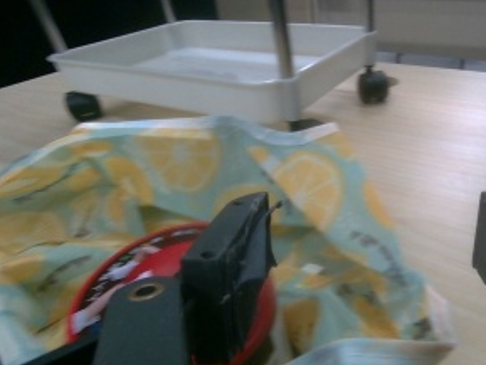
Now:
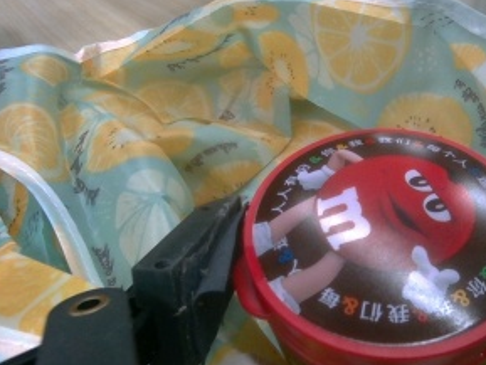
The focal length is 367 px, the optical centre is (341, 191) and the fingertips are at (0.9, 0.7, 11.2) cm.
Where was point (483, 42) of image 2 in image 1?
[264, 145]
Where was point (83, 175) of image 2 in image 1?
out of view
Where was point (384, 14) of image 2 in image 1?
[194, 135]
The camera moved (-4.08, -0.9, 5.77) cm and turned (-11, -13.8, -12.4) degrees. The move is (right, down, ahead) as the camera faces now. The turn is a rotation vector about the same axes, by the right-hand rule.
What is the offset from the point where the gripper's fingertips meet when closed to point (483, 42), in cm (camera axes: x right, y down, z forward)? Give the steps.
Same point in image 1: (264, 145)
Lens distortion: small
Corrected for the turn = (264, 145) rotated by (11, 13.8, 12.4) degrees = (371, 66)
Disparity in x = 371 - 483 = -112 px
Pixels from centre = 371 - 341 = 30 px
Depth = (focal length × move right - pixels from centre × move ahead) / disparity = (367 × (-4.08) - 30 × 5.77) / (-112) = (-1497.36 - 173.1) / (-112) = -1670.46 / (-112) = 14.9 cm
Right of the camera = (x - centre x) × depth / focal length = (483 - 341) × 14.9 / 367 = 5.8 cm
Down from the camera = (y - centre y) × depth / focal length = (42 - 191) × 14.9 / 367 = -6.0 cm
Offset = (right, down, depth) - fingertips = (5.8, -6.0, 14.9) - (0.9, 0.7, 11.2) = (4.9, -6.7, 3.7) cm
If I closed now, would that point be between the fingertips? no
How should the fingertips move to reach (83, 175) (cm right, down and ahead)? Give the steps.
Same point in image 1: out of view, so can't triangulate
Depth by eye ≈ 15.2 cm
Right of the camera = (x - centre x) × depth / focal length = (83 - 341) × 15.2 / 367 = -10.7 cm
Down from the camera = (y - centre y) × depth / focal length = (175 - 191) × 15.2 / 367 = -0.7 cm
Offset = (right, down, depth) - fingertips = (-10.7, -0.7, 15.2) - (0.9, 0.7, 11.2) = (-11.6, -1.4, 4.0) cm
If I closed now, would that point be between the fingertips? no
